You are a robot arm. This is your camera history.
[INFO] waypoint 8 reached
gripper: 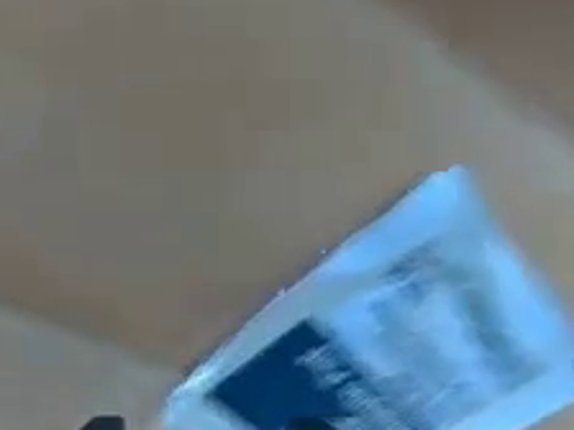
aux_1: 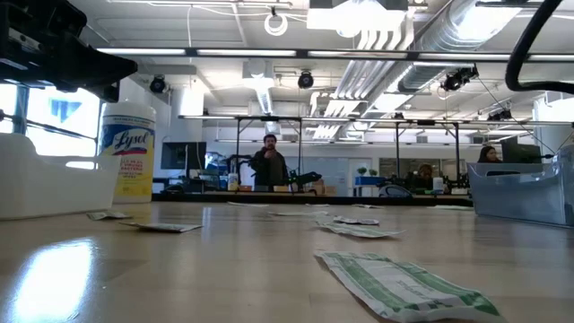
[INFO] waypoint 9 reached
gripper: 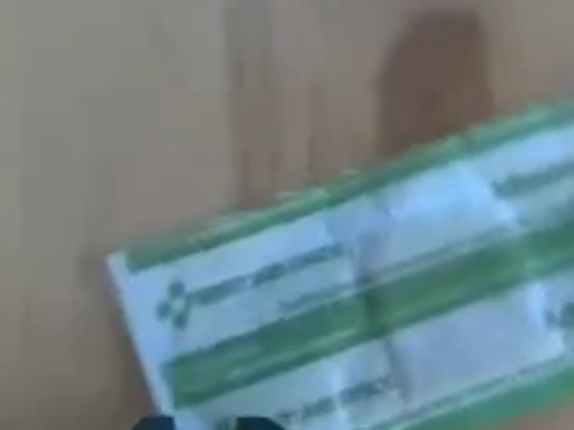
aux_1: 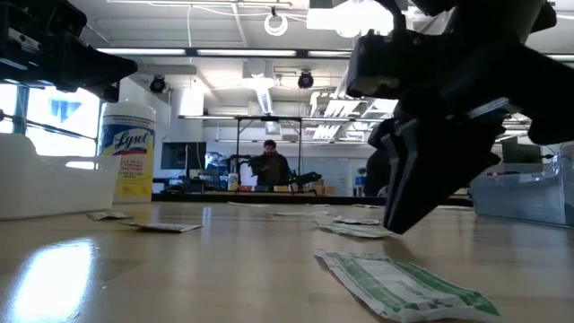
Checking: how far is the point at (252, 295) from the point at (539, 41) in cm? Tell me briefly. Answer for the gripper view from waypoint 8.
~4.8 centimetres
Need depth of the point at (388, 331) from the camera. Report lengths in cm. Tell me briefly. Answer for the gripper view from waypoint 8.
Close to 13.0 centimetres.
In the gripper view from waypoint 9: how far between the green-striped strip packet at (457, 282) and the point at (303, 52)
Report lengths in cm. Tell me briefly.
Somewhere around 4.1 centimetres.
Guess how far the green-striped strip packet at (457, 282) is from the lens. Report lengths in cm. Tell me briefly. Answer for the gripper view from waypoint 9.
I'd say 12.7 centimetres.
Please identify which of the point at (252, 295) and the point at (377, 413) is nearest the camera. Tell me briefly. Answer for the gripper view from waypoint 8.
The point at (252, 295), I think.
